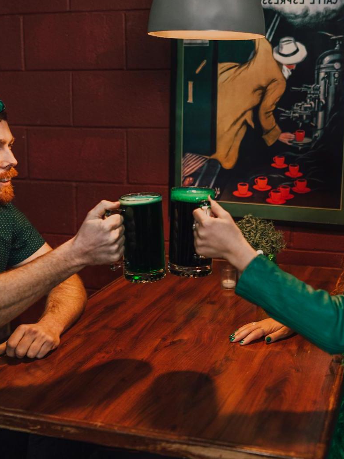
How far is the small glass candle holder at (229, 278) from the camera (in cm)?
219.5
